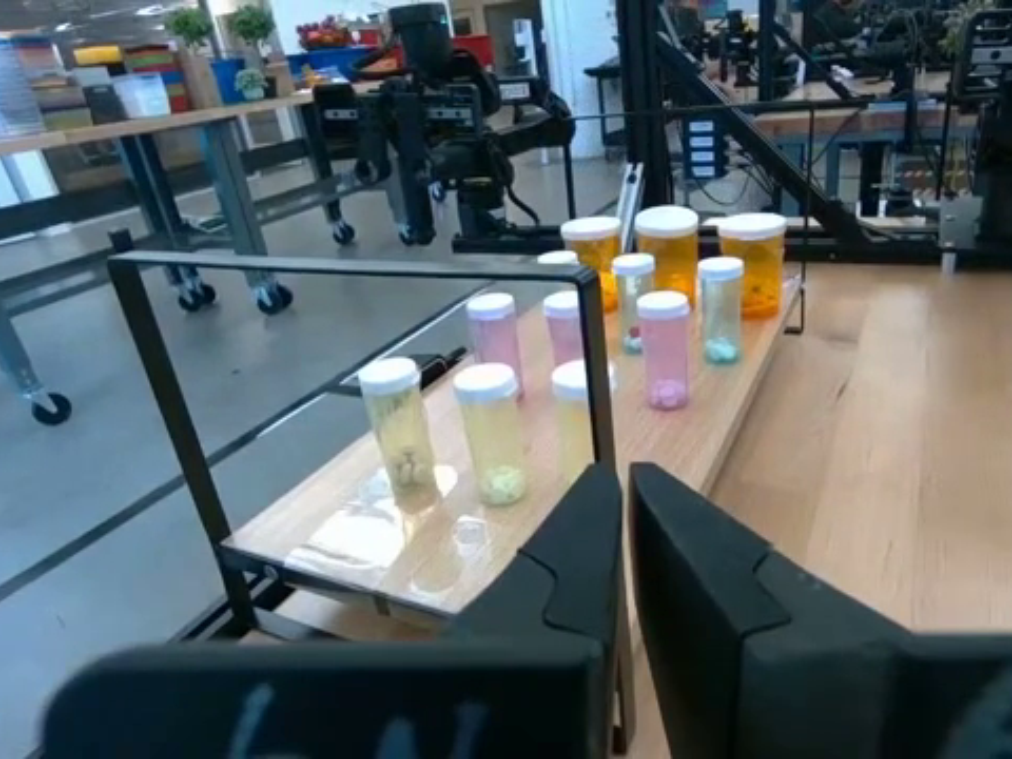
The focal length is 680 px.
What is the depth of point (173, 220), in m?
3.470
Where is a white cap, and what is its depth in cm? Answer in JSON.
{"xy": [391, 376], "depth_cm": 30.8}
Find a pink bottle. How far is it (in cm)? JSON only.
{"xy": [663, 306], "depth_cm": 35.5}
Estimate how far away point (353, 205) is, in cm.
414.8
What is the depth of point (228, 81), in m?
3.480
